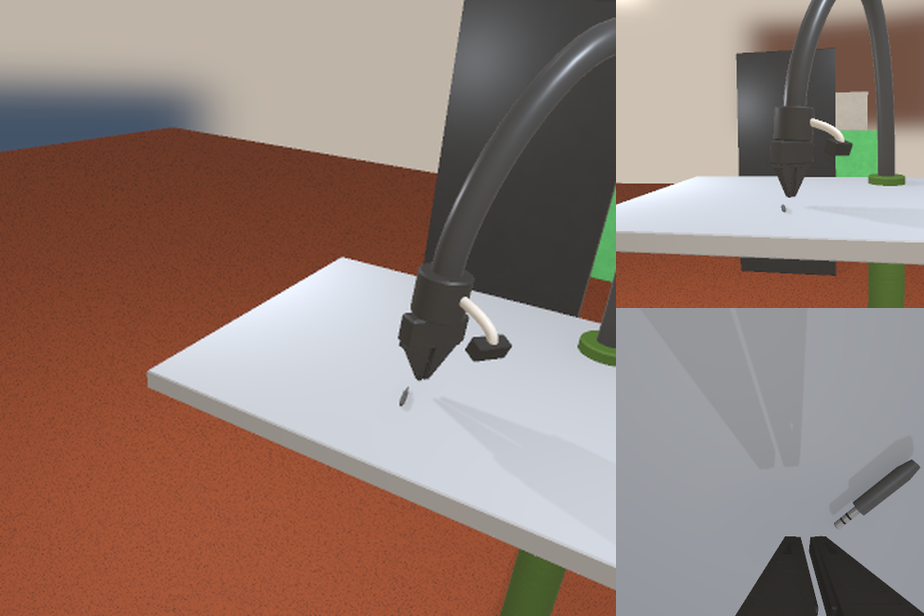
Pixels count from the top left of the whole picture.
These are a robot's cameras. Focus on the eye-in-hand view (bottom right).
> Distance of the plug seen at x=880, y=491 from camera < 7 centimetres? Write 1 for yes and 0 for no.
0
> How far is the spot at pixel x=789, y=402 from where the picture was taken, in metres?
0.094
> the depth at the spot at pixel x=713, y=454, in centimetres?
10.2
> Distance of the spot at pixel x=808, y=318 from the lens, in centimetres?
8.0
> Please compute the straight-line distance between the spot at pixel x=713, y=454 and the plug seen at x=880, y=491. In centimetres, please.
7.7
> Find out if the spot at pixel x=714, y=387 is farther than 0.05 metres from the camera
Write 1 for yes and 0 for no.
1
